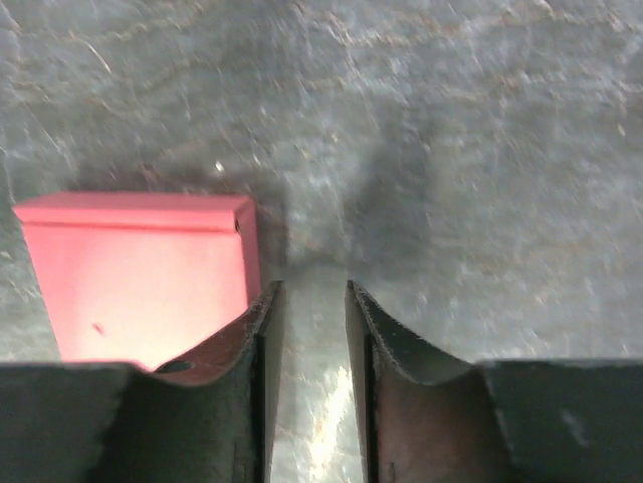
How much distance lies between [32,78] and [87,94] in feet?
0.069

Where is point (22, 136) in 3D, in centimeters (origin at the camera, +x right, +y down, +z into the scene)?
(-11.5, -4.1, 15.0)

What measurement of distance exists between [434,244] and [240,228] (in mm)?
70

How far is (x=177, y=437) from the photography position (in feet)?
0.146

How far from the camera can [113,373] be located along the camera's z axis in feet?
0.110

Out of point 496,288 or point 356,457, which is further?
point 356,457

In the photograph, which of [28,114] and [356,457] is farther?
[356,457]

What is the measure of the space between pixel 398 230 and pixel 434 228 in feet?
0.042

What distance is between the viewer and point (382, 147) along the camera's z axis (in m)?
0.134

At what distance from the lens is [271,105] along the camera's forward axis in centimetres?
13.3

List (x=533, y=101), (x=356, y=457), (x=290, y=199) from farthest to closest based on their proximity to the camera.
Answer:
(x=356, y=457)
(x=290, y=199)
(x=533, y=101)

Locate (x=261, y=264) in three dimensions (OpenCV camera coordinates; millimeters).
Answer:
(-23, 9, 157)

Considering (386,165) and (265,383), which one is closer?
(265,383)

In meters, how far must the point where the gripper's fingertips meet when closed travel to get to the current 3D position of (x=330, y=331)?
0.026

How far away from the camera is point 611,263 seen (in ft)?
0.455

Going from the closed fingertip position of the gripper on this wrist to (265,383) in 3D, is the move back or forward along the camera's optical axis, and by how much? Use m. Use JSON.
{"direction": "back", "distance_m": 0.060}

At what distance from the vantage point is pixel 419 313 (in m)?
0.156

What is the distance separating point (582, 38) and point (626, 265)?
79mm

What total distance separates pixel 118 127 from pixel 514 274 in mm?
156

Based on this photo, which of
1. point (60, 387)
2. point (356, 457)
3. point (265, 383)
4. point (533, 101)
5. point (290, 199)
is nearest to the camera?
point (60, 387)

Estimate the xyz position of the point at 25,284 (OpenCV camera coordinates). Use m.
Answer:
(-0.134, 0.019, 0.177)

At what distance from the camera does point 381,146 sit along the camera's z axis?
0.134 m

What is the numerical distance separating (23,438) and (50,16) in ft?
0.500

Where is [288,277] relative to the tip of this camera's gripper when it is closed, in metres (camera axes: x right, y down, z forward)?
(-0.010, -0.004, 0.008)

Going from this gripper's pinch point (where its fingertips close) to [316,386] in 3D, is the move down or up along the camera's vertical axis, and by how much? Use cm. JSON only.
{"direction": "down", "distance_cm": 4.7}

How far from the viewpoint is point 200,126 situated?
0.139 metres

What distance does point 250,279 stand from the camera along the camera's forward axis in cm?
13.9
